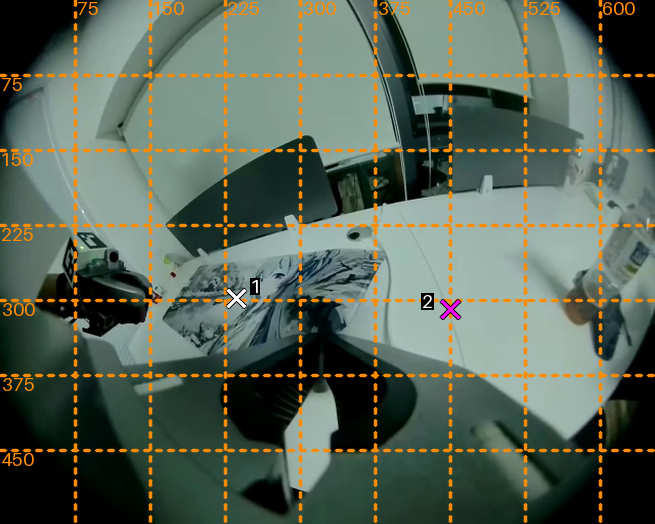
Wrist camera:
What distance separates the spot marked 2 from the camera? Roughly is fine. 19 centimetres
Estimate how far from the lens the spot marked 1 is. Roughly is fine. 36 centimetres
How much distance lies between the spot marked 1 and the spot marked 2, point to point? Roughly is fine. 45 centimetres
